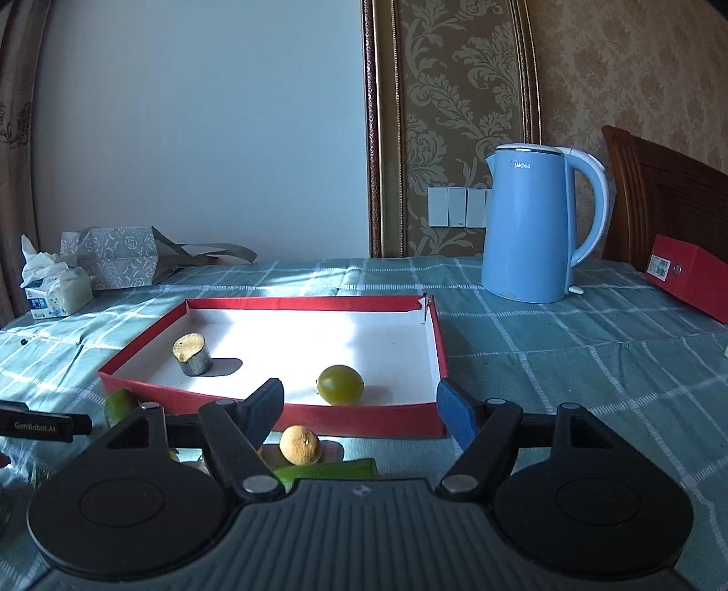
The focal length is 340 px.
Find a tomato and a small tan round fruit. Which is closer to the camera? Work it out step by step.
Tomato: pixel (340, 384), depth ≈ 24.7 cm
Small tan round fruit: pixel (300, 446), depth ≈ 20.6 cm
Depths: 20.6 < 24.7
Answer: small tan round fruit
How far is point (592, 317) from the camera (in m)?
0.40
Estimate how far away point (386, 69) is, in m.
0.62
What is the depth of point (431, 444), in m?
0.23
